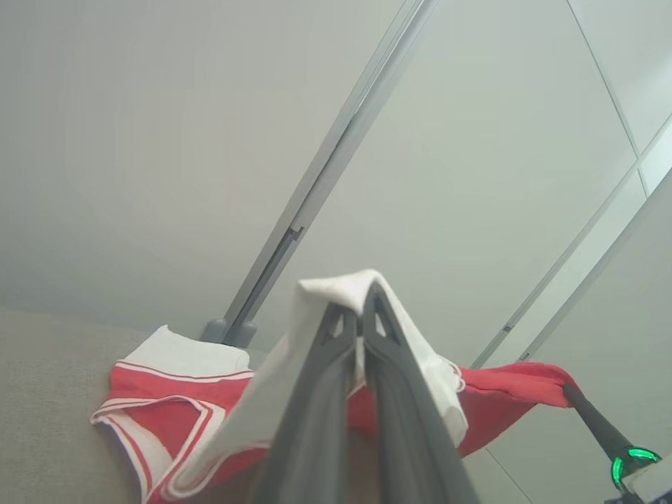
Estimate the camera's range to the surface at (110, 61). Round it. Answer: It's roughly 19 inches from the lens.
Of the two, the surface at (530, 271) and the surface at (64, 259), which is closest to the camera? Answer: Closer: the surface at (64, 259)
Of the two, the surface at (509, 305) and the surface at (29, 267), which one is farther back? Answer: The surface at (509, 305) is further.
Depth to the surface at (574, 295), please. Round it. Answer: The surface at (574, 295) sits about 39 inches away.
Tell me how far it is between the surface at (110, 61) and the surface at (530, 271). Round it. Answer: Close to 48 inches.
